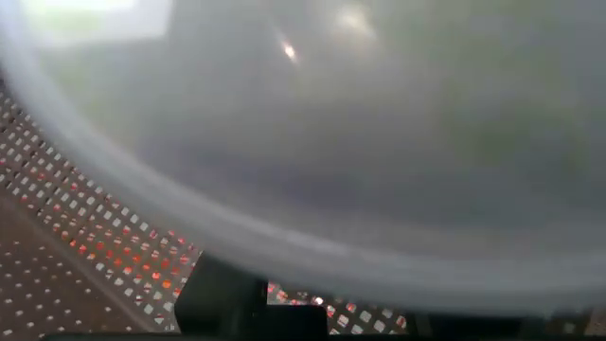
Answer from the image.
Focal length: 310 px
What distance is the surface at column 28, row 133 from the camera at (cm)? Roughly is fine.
About 30cm.

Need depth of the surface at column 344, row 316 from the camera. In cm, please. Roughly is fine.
About 23cm.

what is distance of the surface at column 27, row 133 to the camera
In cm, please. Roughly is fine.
About 30cm.

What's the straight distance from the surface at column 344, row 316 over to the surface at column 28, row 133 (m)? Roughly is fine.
About 0.33m.

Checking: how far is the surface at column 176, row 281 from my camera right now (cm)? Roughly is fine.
About 24cm.

